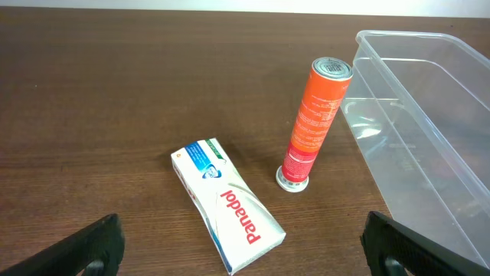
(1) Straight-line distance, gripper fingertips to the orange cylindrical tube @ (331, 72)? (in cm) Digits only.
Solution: 11.6
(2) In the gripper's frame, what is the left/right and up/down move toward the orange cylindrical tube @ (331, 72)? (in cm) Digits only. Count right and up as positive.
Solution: (5.6, 4.0)
